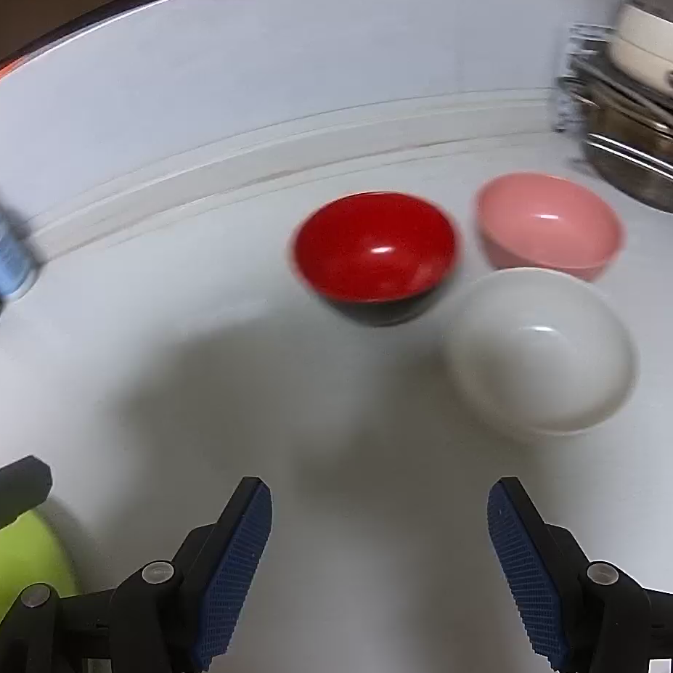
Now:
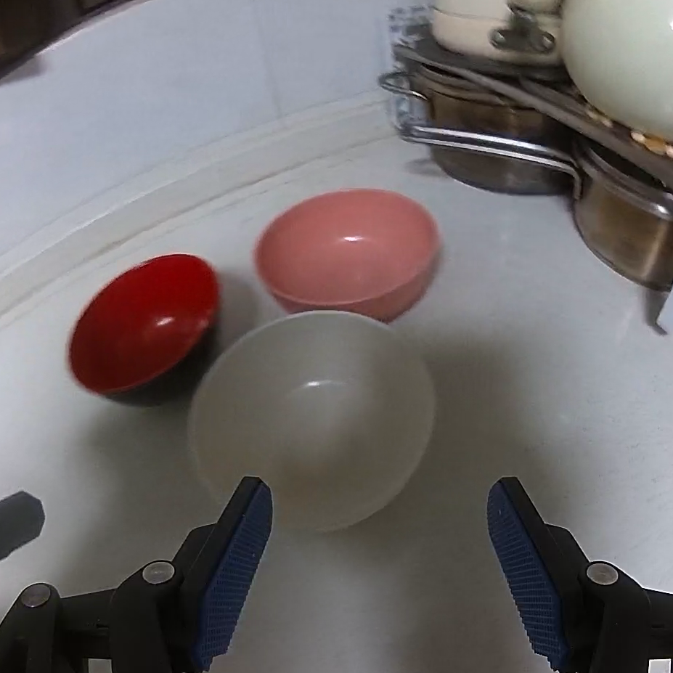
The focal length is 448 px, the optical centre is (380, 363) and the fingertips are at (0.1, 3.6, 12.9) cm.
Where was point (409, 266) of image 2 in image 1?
[595, 250]
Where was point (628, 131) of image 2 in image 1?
out of view
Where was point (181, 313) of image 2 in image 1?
[414, 245]
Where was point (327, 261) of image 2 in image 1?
[528, 230]
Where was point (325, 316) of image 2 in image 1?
[552, 275]
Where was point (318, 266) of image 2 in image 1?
[520, 232]
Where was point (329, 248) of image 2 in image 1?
[530, 219]
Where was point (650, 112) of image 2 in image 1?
out of view
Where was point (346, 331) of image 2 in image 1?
[566, 290]
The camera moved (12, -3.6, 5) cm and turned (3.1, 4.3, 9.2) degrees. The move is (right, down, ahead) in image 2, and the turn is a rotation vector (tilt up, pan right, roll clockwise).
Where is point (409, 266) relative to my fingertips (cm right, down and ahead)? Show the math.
In image 1: (595, 250)
Lens distortion: too large to triangulate
Estimated depth ~ 32.0 cm
Right of the camera ~ 2.1 cm
Down from the camera ~ -7.1 cm
From the fingertips = (right, down, depth) - fingertips = (2.1, -7.1, 32.0) - (0.1, 3.6, 12.9) = (2.0, -10.7, 19.1) cm
Is that point where the fingertips would close? no
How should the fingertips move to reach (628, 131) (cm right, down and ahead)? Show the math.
In image 1: out of view, so can't triangulate
Estimated depth ~ 23.2 cm
Right of the camera ~ 16.2 cm
Down from the camera ~ -15.2 cm
From the fingertips = (right, down, depth) - fingertips = (16.2, -15.2, 23.2) - (0.1, 3.6, 12.9) = (16.1, -18.8, 10.3) cm
Is that point where the fingertips would close? no
